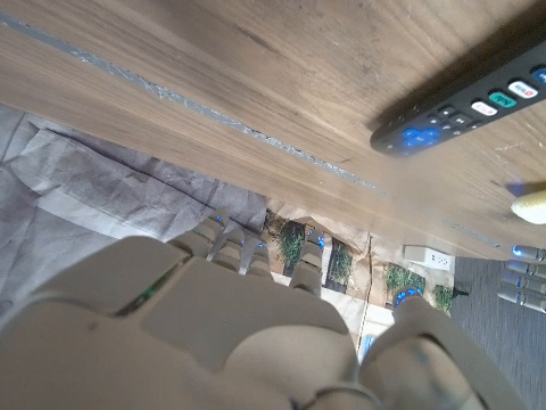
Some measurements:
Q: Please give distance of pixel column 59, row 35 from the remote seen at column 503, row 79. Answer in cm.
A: 30.4 cm.
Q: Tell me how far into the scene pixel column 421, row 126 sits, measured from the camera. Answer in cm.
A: 17.5 cm.
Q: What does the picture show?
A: A robot hand with grey fingers is beside a wooden surface with a dark remote on it, with crumpled paper and a brown bag with green plant prints or leaves beyond.
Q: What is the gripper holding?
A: It doesn't appear to be holding anything, though its fingertips are near the paper and a brown bag-like item.
